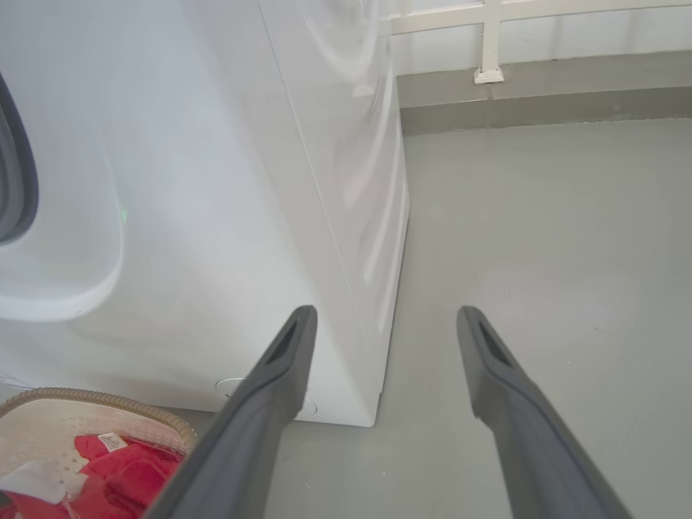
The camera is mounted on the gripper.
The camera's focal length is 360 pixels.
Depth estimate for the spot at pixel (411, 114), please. roughly 94 cm
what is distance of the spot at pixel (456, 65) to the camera roughly 104 cm
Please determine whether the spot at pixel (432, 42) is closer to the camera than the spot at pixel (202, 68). no
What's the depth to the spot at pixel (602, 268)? roughly 52 cm
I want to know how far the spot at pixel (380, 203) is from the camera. roughly 43 cm
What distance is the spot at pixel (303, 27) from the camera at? roughly 22 cm
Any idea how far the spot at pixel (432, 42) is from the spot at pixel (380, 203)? roughly 82 cm
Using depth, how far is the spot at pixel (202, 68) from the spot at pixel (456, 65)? roughly 109 cm
